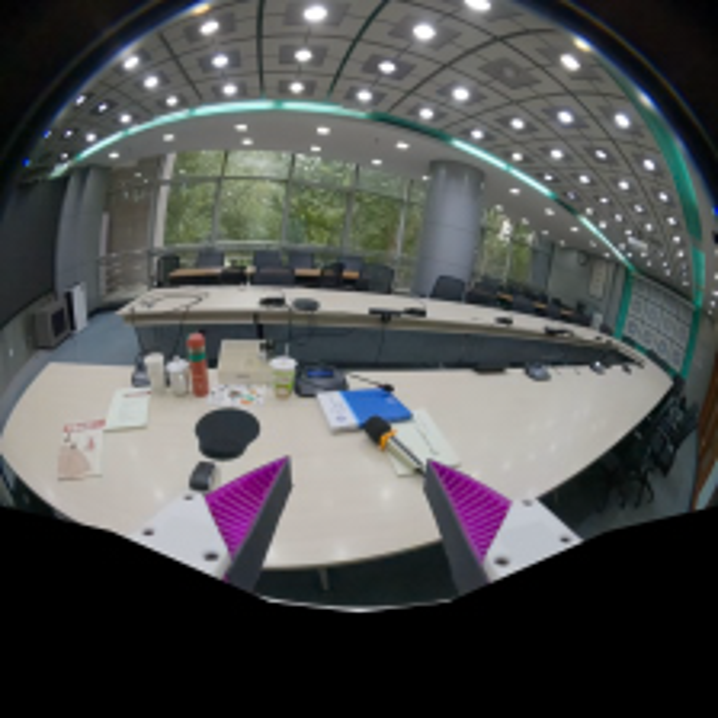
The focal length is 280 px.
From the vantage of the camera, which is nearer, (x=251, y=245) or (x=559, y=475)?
(x=559, y=475)

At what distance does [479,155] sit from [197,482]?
4666mm

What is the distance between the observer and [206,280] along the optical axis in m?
3.289

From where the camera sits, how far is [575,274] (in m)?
6.994

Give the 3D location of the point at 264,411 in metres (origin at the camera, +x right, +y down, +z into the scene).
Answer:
(-0.317, 0.179, 0.889)

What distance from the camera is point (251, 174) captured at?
13.800 ft

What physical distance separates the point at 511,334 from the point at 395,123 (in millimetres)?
3003

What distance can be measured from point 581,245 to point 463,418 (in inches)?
343.66

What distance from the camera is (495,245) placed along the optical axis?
21.093 ft

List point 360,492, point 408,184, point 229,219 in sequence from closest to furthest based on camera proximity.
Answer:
1. point 360,492
2. point 229,219
3. point 408,184

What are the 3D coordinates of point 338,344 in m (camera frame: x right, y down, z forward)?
(-0.193, -0.123, 2.542)

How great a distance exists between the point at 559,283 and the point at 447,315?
812.1 centimetres

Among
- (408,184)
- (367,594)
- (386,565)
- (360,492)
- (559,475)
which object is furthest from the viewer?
(408,184)

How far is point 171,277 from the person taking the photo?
307.6 cm

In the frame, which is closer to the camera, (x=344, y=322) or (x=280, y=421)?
(x=280, y=421)

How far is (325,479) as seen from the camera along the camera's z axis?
672 millimetres

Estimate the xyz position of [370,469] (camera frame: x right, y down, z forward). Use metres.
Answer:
(0.029, 0.304, 0.724)

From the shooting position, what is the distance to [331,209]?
16.683 ft

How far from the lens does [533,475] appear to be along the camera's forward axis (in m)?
0.721

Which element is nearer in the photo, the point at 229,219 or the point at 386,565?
the point at 386,565

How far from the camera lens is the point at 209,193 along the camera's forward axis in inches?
160.31

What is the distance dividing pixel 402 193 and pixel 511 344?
4162mm

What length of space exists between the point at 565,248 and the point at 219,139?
1018.3 cm
